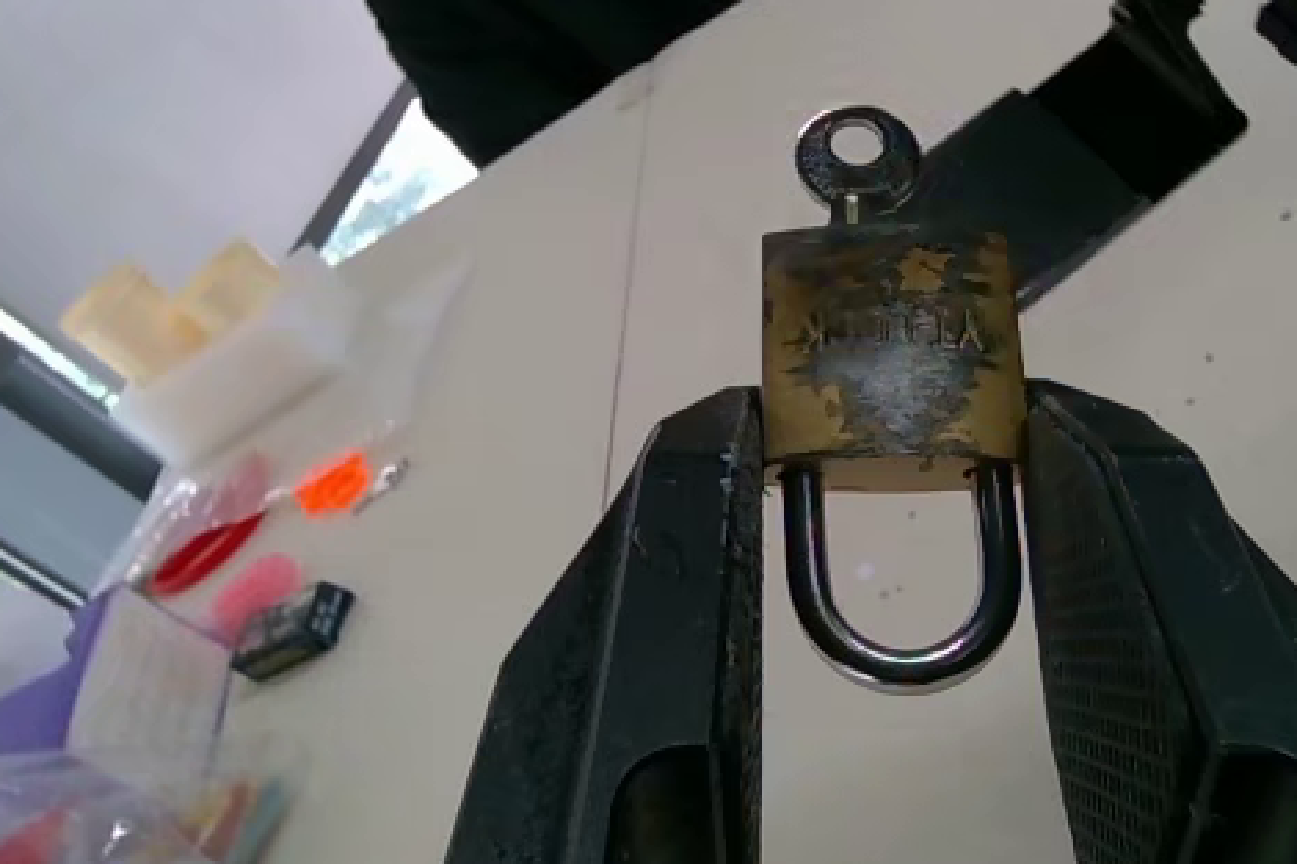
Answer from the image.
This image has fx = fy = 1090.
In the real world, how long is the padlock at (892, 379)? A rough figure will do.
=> around 0.06 m
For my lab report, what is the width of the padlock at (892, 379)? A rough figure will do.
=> around 0.02 m
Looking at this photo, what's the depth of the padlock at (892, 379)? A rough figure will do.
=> around 0.10 m
